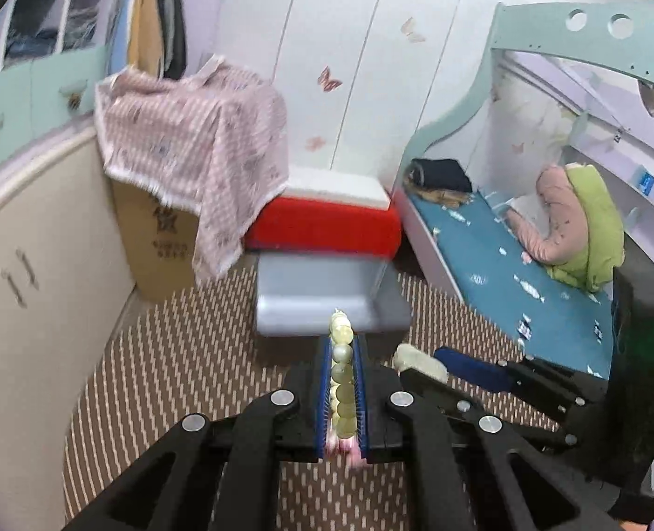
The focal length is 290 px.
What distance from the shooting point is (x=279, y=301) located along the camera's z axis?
0.25m

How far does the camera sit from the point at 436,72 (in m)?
1.19

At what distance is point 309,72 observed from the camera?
120.1 centimetres

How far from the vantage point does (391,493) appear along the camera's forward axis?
185 mm

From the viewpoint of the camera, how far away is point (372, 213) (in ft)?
4.42

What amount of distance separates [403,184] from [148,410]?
1.54 metres

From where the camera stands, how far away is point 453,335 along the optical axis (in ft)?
1.11

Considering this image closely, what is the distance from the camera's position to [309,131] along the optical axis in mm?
1412

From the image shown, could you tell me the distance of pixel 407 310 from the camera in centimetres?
26.6

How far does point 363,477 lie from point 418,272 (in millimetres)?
1464

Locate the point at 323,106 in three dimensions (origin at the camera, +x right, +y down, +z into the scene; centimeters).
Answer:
(-2.8, -81.8, 132.8)

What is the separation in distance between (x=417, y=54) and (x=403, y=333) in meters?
1.49

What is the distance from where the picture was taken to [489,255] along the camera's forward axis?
1.09 m

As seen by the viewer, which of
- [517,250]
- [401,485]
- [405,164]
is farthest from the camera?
[405,164]

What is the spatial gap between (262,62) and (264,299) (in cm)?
139.4

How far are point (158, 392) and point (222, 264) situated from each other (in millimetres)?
641

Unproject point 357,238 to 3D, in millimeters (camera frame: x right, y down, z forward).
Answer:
(152, -133, 1439)

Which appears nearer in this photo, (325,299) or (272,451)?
(272,451)

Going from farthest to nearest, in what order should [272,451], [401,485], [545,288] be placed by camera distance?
[545,288]
[401,485]
[272,451]

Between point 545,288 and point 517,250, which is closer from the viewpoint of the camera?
point 545,288

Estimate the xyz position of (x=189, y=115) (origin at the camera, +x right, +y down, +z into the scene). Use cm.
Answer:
(-37.7, -40.6, 64.3)

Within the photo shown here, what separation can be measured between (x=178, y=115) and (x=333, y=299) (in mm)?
718
